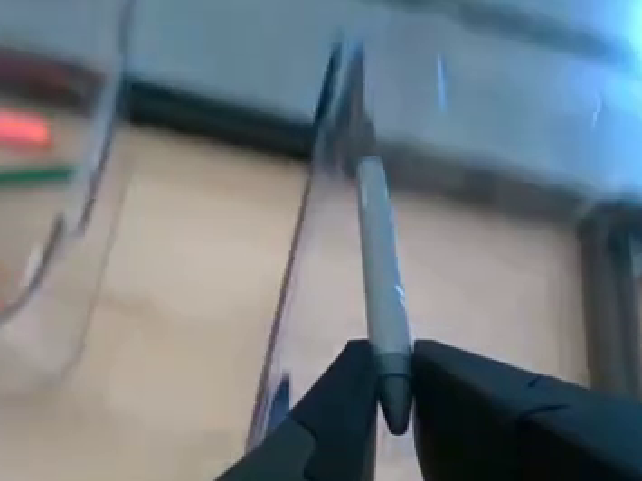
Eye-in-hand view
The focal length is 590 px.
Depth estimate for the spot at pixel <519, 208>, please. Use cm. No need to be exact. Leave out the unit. 34
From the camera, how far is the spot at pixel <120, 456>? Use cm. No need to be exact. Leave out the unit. 25
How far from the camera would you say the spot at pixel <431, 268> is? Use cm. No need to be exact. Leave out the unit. 32
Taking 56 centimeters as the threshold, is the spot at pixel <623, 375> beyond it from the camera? No
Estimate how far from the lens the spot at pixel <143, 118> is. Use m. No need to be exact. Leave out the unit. 0.32
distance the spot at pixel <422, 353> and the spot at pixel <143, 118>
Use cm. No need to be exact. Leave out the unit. 27
